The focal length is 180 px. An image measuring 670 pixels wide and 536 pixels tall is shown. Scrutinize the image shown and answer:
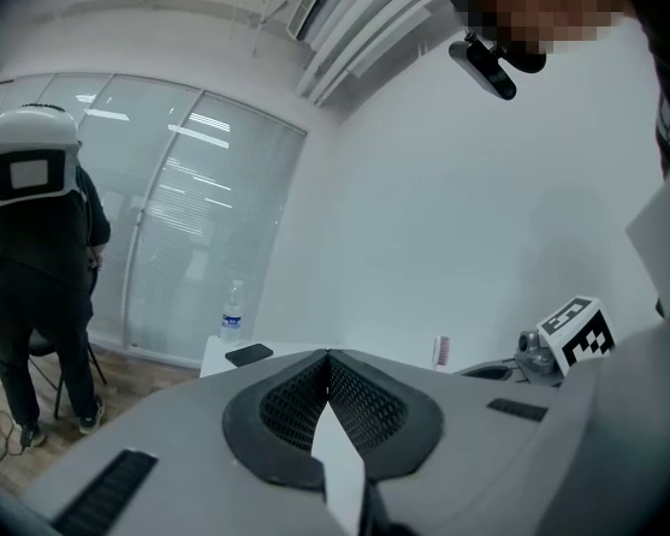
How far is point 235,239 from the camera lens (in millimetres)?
1302

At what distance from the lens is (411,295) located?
64.5 centimetres

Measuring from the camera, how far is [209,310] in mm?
1245

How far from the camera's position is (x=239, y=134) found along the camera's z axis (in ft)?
3.934

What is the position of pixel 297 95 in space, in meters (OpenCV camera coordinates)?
(-0.354, -1.727, 1.365)

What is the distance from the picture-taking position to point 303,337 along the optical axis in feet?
4.219

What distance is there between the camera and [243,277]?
4.465ft

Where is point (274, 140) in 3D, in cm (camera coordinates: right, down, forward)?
(-52.7, -114.4, 135.8)

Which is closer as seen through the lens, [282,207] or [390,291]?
[390,291]

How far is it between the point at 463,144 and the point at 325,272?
3.334ft

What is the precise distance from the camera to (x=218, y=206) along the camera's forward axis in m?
1.206

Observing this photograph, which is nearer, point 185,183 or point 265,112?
point 185,183

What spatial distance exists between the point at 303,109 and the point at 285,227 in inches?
48.65

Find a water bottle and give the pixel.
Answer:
(230, 313)

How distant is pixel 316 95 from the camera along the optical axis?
52.99 inches

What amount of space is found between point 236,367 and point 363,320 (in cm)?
56.4

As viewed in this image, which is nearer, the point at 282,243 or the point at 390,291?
the point at 390,291

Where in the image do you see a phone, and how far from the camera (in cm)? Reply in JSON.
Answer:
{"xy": [250, 352], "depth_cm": 51.0}

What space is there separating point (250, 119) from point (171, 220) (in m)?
1.091
